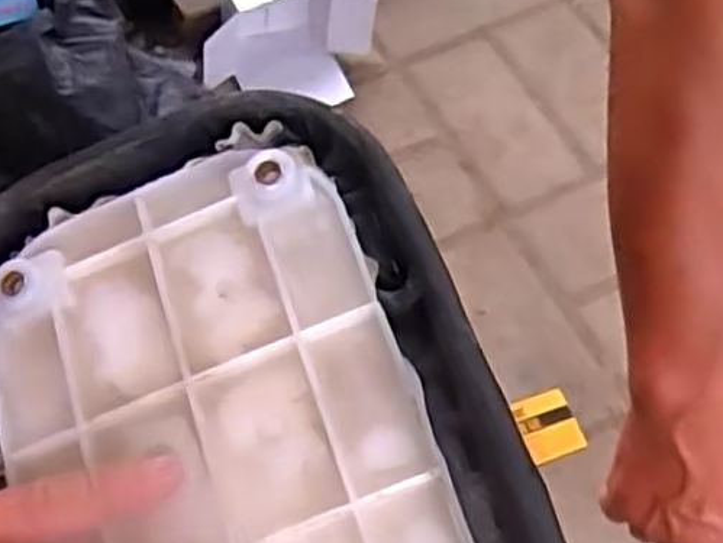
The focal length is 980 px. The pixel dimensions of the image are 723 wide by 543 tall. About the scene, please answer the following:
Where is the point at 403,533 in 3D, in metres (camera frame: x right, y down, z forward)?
(0.011, 0.069, 0.263)

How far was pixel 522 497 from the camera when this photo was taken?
0.254m

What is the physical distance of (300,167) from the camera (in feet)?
0.978

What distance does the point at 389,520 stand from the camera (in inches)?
10.37

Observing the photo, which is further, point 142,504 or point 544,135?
point 544,135

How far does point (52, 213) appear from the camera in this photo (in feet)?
1.023

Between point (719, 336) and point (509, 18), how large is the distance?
542 mm

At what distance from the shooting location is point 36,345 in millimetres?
304

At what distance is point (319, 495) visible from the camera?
0.898 ft

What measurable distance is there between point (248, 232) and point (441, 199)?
22.35 inches

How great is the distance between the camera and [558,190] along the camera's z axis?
873mm

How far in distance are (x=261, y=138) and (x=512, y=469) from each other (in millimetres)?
126

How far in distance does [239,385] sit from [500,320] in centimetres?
53.3

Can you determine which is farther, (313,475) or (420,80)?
(420,80)

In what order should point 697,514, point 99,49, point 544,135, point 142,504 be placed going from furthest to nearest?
point 544,135 > point 99,49 > point 697,514 > point 142,504

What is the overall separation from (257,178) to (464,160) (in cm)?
60.5

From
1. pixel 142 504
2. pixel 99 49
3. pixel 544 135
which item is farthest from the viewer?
pixel 544 135

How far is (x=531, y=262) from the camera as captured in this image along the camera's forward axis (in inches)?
32.99

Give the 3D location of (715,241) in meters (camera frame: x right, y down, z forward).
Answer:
(0.190, -0.017, 0.526)

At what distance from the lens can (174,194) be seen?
30.8cm

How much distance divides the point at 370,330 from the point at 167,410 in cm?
6.4

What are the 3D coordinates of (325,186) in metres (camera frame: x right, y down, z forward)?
(-0.011, -0.026, 0.299)
